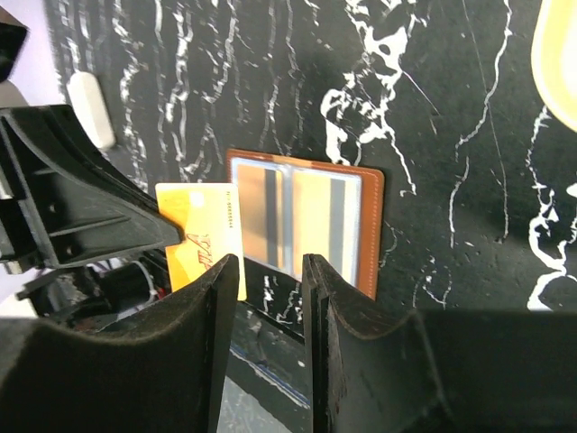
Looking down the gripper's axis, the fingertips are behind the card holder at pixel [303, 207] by 9.9 centimeters.
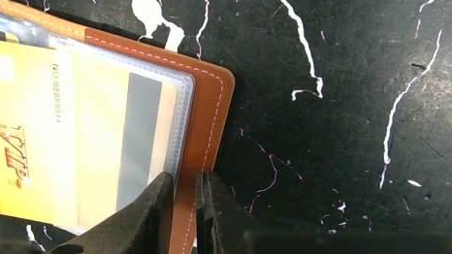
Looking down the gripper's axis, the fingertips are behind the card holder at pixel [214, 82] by 1.6 centimeters.
